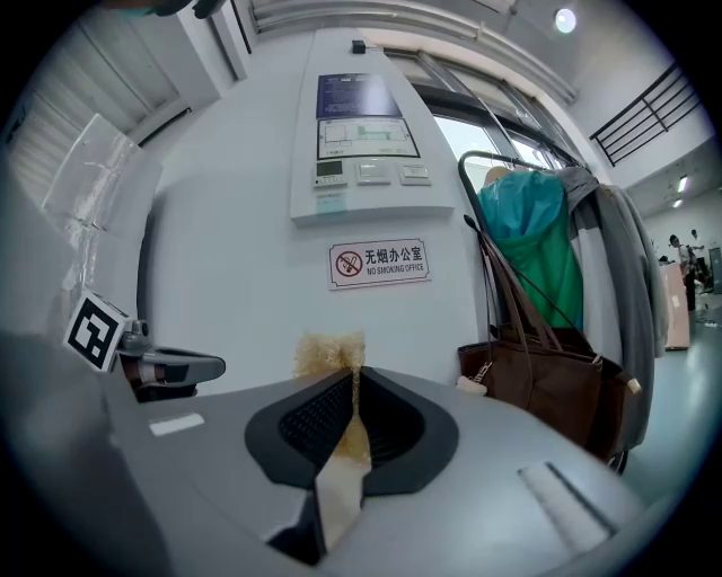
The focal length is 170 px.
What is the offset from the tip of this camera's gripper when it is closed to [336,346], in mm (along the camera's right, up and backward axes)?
(-9, 10, -9)

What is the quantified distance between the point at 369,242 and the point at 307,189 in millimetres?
207

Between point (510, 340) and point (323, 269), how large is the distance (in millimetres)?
446

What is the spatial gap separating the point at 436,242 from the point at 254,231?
0.49m

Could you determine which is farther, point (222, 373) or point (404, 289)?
point (404, 289)

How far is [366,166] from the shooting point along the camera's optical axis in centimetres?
39.4

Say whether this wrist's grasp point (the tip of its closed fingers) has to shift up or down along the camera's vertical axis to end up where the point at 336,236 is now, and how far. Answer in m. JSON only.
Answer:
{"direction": "up", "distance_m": 0.179}

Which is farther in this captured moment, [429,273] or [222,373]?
[429,273]

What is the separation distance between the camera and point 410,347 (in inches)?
15.09

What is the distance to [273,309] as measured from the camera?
0.39 m

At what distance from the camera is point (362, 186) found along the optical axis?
0.39m

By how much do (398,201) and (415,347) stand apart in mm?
358

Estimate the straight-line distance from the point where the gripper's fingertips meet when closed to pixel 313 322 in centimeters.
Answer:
30.1

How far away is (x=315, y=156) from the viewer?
0.40 metres

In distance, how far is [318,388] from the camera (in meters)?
0.08

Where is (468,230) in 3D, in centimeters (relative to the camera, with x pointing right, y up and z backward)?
(28.5, 14.5, -39.0)

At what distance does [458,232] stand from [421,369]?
0.36 meters

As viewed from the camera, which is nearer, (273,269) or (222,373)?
(222,373)

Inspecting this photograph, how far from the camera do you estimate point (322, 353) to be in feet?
0.39

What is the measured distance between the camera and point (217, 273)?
38.7cm

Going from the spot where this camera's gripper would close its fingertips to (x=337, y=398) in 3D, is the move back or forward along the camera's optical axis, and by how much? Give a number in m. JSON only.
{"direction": "back", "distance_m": 0.023}

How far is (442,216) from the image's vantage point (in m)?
0.42

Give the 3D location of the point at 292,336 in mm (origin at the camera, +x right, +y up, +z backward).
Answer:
(-160, -121, -381)

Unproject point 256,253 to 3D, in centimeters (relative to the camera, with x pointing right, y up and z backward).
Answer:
(-27.0, 8.6, -40.2)

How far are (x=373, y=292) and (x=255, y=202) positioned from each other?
42.1 cm
